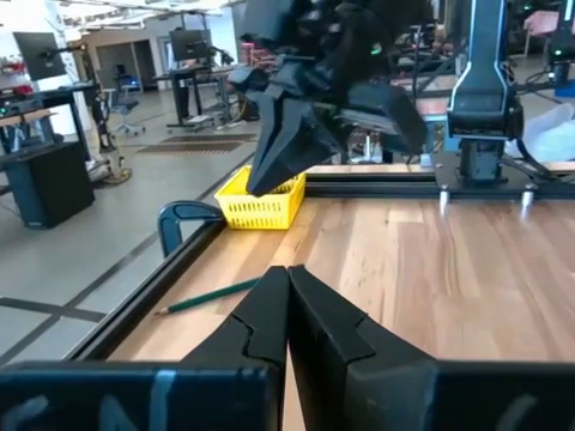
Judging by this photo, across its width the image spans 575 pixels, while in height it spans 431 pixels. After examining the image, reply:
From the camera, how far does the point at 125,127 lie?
5440 mm

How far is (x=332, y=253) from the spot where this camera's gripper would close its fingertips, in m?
0.381

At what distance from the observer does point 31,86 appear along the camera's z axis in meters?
3.428

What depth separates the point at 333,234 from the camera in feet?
1.743

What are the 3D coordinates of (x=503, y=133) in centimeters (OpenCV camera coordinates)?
(29.9, -11.4, 56.2)

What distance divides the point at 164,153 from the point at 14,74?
1.745 m

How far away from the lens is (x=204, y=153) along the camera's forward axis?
453.8 centimetres

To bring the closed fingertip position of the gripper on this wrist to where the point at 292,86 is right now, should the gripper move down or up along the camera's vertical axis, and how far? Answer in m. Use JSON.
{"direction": "up", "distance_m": 0.119}

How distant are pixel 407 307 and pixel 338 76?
0.222 metres

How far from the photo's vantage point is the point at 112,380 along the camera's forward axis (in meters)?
0.032

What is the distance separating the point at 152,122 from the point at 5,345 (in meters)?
4.383

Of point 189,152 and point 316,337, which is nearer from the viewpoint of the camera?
point 316,337

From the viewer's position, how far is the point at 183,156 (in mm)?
4518

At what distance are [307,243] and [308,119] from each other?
0.240 meters

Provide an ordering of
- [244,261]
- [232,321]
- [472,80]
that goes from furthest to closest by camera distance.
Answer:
[472,80] > [244,261] > [232,321]

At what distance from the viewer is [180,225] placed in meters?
0.575

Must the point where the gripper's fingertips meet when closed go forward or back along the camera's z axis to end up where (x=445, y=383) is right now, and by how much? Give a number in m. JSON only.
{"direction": "back", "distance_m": 0.073}

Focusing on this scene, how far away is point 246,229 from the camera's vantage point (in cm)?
56.9

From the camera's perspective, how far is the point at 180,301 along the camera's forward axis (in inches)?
16.20

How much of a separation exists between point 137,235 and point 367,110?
264.4cm

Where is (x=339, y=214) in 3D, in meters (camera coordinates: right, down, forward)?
(0.076, -0.001, 0.590)

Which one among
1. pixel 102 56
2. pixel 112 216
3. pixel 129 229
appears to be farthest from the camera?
pixel 102 56

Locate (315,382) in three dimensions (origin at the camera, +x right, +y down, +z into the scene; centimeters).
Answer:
(0.5, 3.3, 7.6)

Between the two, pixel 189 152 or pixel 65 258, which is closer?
pixel 65 258

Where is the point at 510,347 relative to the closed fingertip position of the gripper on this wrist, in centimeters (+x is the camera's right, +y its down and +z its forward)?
(17.6, 8.6, 21.1)

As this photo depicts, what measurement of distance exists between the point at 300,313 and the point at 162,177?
4019 millimetres

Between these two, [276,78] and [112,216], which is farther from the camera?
[112,216]
